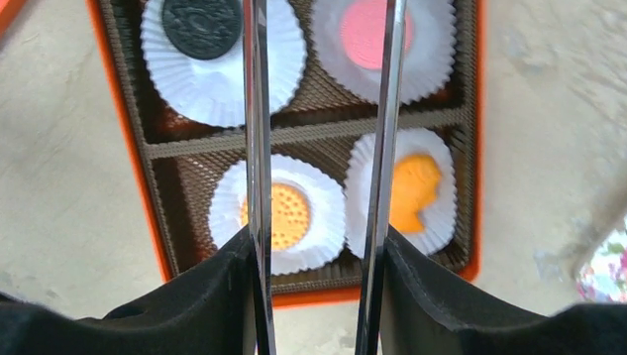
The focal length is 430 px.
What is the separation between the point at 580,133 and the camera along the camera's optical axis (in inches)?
11.64

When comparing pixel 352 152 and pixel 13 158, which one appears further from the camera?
pixel 13 158

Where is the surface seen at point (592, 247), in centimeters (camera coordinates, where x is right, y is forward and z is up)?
(21.6, 32.3, -5.4)

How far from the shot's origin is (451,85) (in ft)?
0.83

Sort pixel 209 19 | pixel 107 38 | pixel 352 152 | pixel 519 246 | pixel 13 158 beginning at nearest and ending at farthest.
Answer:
pixel 107 38 → pixel 209 19 → pixel 352 152 → pixel 13 158 → pixel 519 246

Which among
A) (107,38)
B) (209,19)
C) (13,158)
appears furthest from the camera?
(13,158)

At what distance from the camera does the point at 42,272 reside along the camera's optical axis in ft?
1.08

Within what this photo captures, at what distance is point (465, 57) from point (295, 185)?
13.3 cm

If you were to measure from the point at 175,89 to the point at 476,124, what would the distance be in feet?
0.58

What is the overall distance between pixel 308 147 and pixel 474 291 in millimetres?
202

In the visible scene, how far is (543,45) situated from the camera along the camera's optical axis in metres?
0.28

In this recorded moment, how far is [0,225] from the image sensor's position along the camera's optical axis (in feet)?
1.04

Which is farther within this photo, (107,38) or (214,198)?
(214,198)

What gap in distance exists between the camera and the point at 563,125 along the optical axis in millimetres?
294

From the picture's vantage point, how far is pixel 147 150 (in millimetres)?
249

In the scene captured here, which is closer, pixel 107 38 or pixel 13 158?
pixel 107 38

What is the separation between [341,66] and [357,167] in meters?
0.07

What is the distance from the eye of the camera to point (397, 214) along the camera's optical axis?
11.54 inches

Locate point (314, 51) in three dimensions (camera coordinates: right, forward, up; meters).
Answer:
(0.001, 0.258, 0.075)

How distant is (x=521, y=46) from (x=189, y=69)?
0.700ft

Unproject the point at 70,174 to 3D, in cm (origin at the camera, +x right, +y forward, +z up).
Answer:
(-17.0, 30.3, 0.2)

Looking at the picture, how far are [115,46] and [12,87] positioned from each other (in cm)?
10.7

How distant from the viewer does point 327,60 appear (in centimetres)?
25.6
